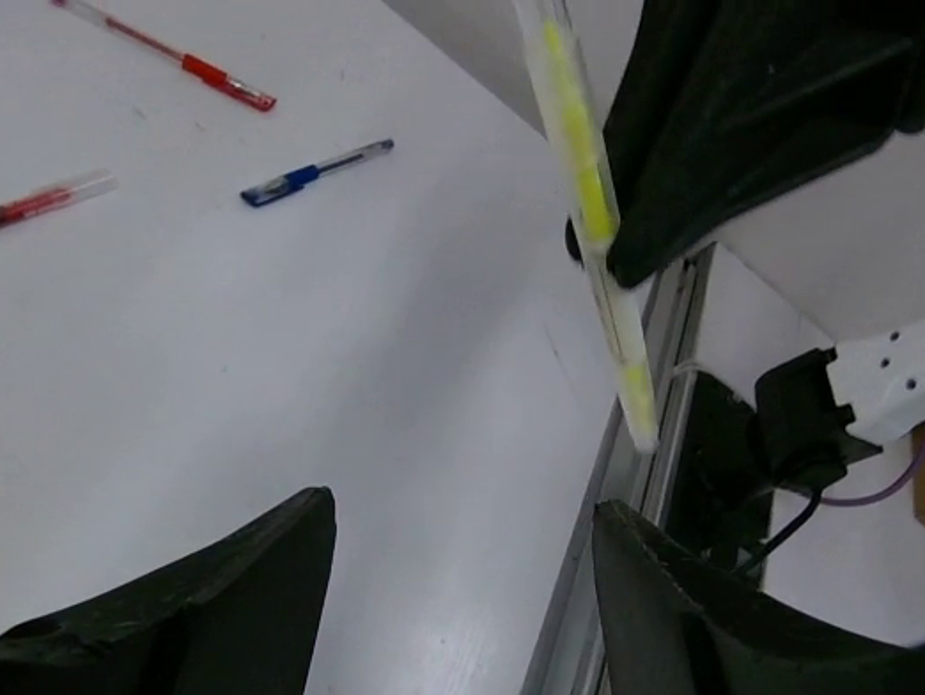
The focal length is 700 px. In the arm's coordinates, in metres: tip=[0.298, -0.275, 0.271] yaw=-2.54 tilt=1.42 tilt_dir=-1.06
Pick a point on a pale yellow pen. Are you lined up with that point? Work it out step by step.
Pale yellow pen: pixel (555, 70)
Going straight down, the gripper lands at: (221, 687)
Offset right in the image ≈ -0.016 m, after correcting for the viewing angle (in raw pixels, the point is right of the landing spot)
Offset up in the image ≈ 0.054 m
Image right, in the arm's axes = (cos(yaw), sin(yaw)) = (cos(-2.54), sin(-2.54)) = (-0.824, -0.566)
Image up, in the arm's axes = (-sin(yaw), cos(yaw)) = (0.566, -0.824)
Move = offset right × image right + offset up × image up = -0.016 × (-0.824, -0.566) + 0.054 × (0.566, -0.824) = (0.044, -0.035) m
Target = tip + move = (0.298, -0.275) + (0.044, -0.035) = (0.342, -0.310) m
Distance to move = √(0.044² + (-0.035)²) = 0.056 m
Lined up (within 0.02 m)? 0.056 ≥ 0.02, so no
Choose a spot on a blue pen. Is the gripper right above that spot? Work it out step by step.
Blue pen: pixel (293, 181)
Going straight down, the gripper lands at: (221, 687)
Offset right in the image ≈ -0.018 m, after correcting for the viewing angle (in raw pixels, the point is right of the landing spot)
Offset up in the image ≈ 0.335 m
Image right, in the arm's axes = (cos(yaw), sin(yaw)) = (cos(-2.54), sin(-2.54)) = (-0.824, -0.566)
Image up, in the arm's axes = (-sin(yaw), cos(yaw)) = (0.566, -0.824)
Move = offset right × image right + offset up × image up = -0.018 × (-0.824, -0.566) + 0.335 × (0.566, -0.824) = (0.204, -0.266) m
Target = tip + move = (0.298, -0.275) + (0.204, -0.266) = (0.502, -0.541) m
Distance to move = √(0.204² + (-0.266)²) = 0.335 m
Lined up (within 0.02 m)? 0.335 ≥ 0.02, so no
